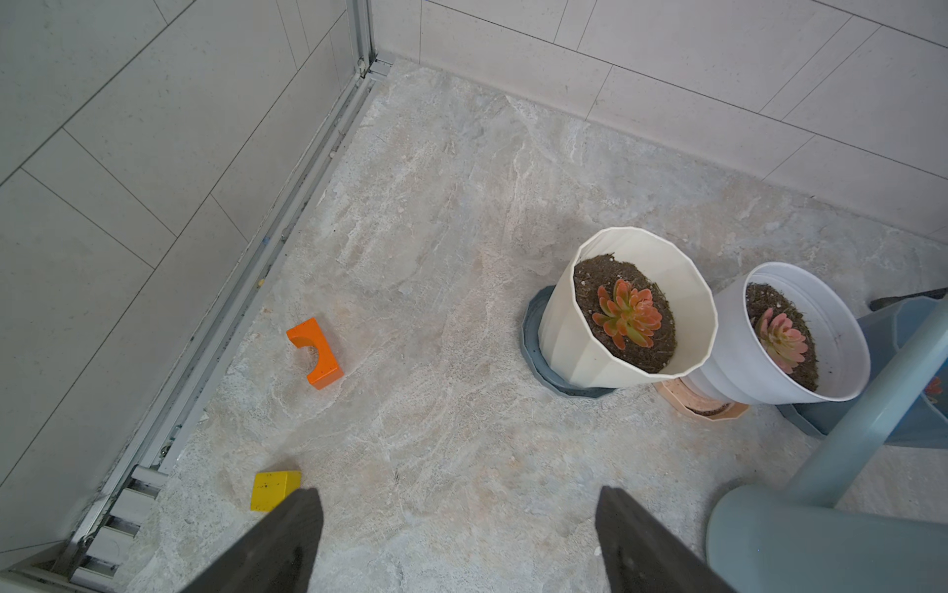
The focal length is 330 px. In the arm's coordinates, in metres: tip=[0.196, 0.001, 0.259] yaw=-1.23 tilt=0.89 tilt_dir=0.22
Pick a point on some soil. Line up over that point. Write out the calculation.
Soil: at (597, 273)
Going straight down, the gripper lands at: (422, 475)
Error right in the picture: about 0.168 m
Error up in the picture: about 0.176 m
Picture right, in the arm's axes = (cos(yaw), sin(yaw)) = (cos(-1.23), sin(-1.23)) = (0.334, -0.942)
Picture up, in the arm's axes = (-sin(yaw), cos(yaw)) = (0.942, 0.334)
Move = error right * picture right + error up * picture up = 0.168 * (0.334, -0.942) + 0.176 * (0.942, 0.334) = (0.222, -0.099) m
Target = tip + move = (0.196, 0.001) + (0.222, -0.099) = (0.418, -0.098) m
Distance to move = sqrt(0.222^2 + (-0.099)^2) = 0.243 m
Already lined up (within 0.02 m)? 0.243 >= 0.02, so no
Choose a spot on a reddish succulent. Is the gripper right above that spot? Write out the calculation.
Reddish succulent: at (633, 317)
Going straight down, the gripper lands at: (422, 475)
Error right in the picture: about 0.185 m
Error up in the picture: about 0.124 m
Picture right, in the arm's axes = (cos(yaw), sin(yaw)) = (cos(-1.23), sin(-1.23)) = (0.334, -0.942)
Picture up, in the arm's axes = (-sin(yaw), cos(yaw)) = (0.942, 0.334)
Move = error right * picture right + error up * picture up = 0.185 * (0.334, -0.942) + 0.124 * (0.942, 0.334) = (0.179, -0.133) m
Target = tip + move = (0.196, 0.001) + (0.179, -0.133) = (0.375, -0.132) m
Distance to move = sqrt(0.179^2 + (-0.133)^2) = 0.223 m
Lined up (within 0.02 m)? 0.223 >= 0.02, so no
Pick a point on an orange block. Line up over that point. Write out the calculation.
Orange block: at (304, 334)
Going straight down, the gripper lands at: (422, 475)
Error right in the picture: about -0.124 m
Error up in the picture: about 0.120 m
Picture right, in the arm's axes = (cos(yaw), sin(yaw)) = (cos(-1.23), sin(-1.23)) = (0.334, -0.942)
Picture up, in the arm's axes = (-sin(yaw), cos(yaw)) = (0.942, 0.334)
Move = error right * picture right + error up * picture up = -0.124 * (0.334, -0.942) + 0.120 * (0.942, 0.334) = (0.072, 0.157) m
Target = tip + move = (0.196, 0.001) + (0.072, 0.157) = (0.268, 0.158) m
Distance to move = sqrt(0.072^2 + 0.157^2) = 0.173 m
Already lined up (within 0.02 m)? 0.173 >= 0.02, so no
